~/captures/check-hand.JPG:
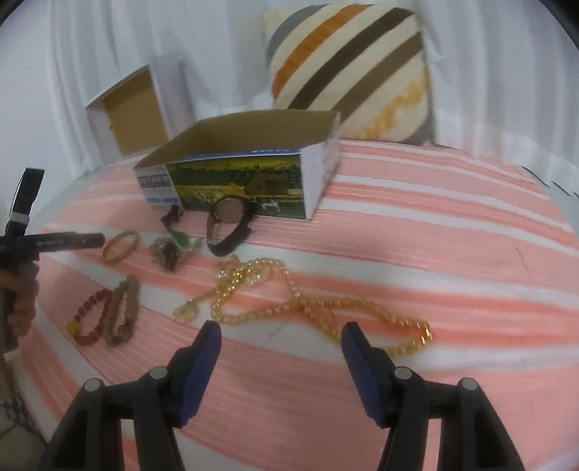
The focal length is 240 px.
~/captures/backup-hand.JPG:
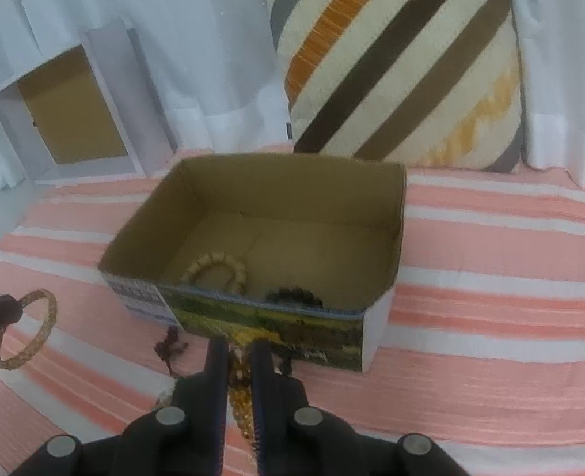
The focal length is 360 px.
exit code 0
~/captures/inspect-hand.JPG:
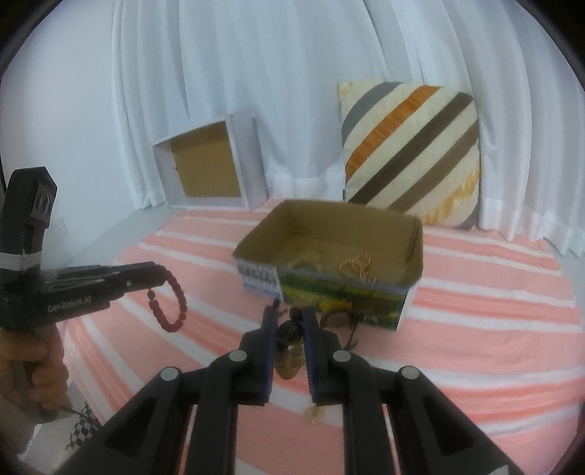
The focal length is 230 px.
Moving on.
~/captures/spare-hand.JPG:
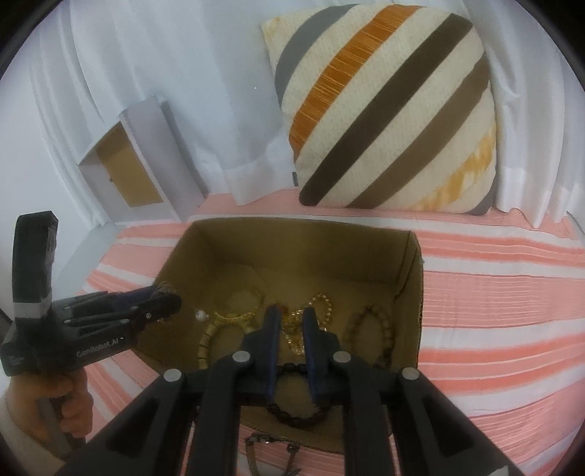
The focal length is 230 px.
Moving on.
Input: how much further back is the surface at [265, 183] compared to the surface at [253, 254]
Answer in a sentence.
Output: The surface at [265, 183] is farther from the camera than the surface at [253, 254] by 15.4 centimetres.
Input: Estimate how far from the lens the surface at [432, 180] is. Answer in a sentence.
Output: In this image, the depth of the surface at [432, 180] is roughly 28.5 centimetres.
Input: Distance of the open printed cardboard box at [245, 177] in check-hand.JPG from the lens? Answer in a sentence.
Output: The distance from the camera to the open printed cardboard box at [245, 177] in check-hand.JPG is 26.4 centimetres.
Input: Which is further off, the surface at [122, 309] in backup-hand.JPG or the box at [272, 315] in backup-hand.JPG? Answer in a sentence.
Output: Depth comparison of the surface at [122, 309] in backup-hand.JPG and the box at [272, 315] in backup-hand.JPG: the farther is the surface at [122, 309] in backup-hand.JPG.
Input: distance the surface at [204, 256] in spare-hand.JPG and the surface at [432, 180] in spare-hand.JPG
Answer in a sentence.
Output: The segment joining the surface at [204, 256] in spare-hand.JPG and the surface at [432, 180] in spare-hand.JPG has a length of 37.4 centimetres.
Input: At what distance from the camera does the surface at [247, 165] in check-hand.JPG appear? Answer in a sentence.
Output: From the lens, the surface at [247, 165] in check-hand.JPG is about 25.3 centimetres away.
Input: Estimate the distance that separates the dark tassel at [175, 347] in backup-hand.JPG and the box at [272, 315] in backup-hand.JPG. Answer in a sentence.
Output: In the real scene, the dark tassel at [175, 347] in backup-hand.JPG and the box at [272, 315] in backup-hand.JPG are separated by 13.5 centimetres, point to point.
